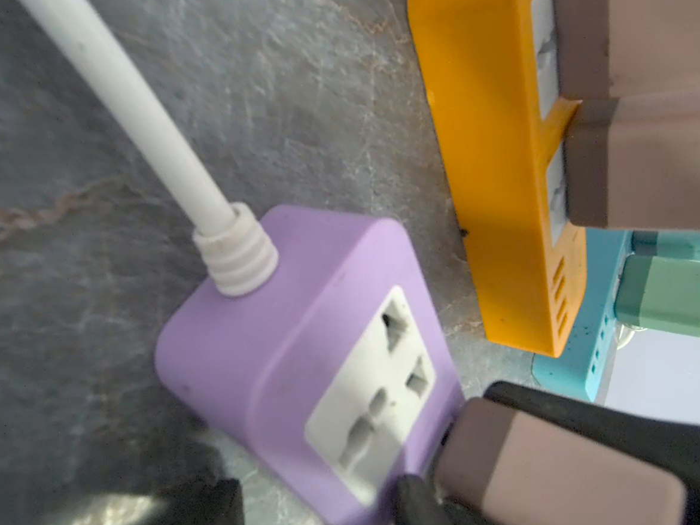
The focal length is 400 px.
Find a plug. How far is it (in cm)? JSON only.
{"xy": [315, 366], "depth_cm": 6.9}
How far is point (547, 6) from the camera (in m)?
0.114
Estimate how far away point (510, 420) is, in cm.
10.0
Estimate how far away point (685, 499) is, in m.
0.088
